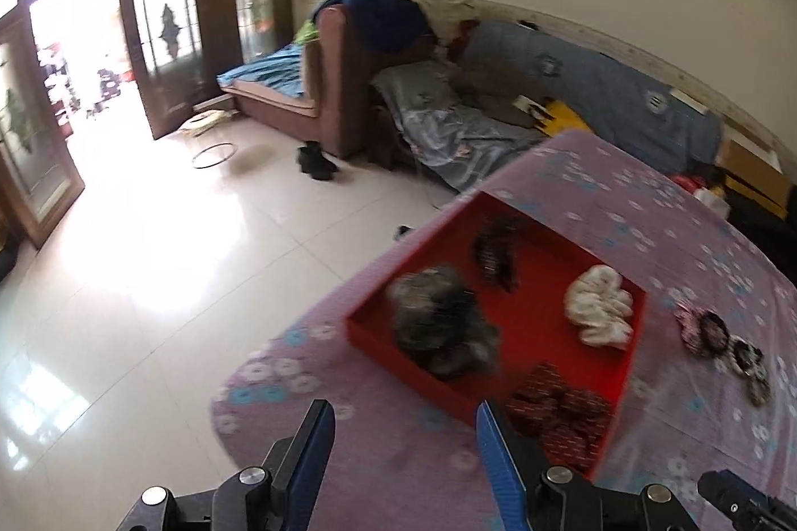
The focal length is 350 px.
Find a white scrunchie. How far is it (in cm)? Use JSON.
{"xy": [600, 308], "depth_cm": 31.0}
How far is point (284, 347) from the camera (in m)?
0.298
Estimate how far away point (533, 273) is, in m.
0.363
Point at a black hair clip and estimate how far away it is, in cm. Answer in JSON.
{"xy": [495, 257], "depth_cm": 32.8}
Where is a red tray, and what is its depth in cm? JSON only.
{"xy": [529, 330], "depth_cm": 32.2}
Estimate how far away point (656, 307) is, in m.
0.361
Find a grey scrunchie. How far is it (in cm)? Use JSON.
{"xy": [444, 330], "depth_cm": 26.9}
